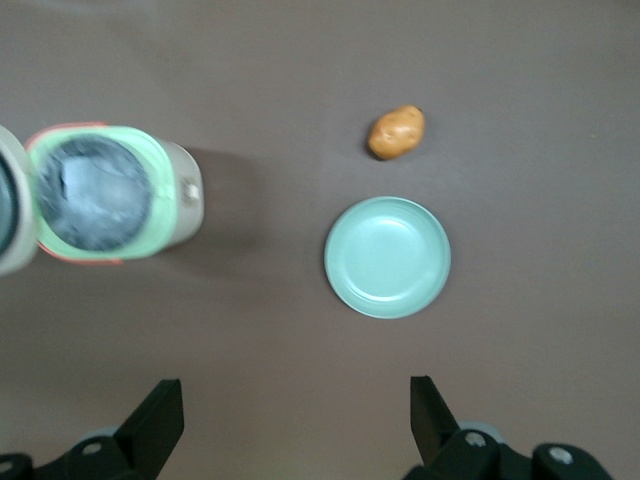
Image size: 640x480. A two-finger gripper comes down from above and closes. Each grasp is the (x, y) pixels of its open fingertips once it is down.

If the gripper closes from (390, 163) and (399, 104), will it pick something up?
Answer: Yes

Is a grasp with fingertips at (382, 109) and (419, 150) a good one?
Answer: Yes

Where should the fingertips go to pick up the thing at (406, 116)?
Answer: [[384, 109], [406, 159]]

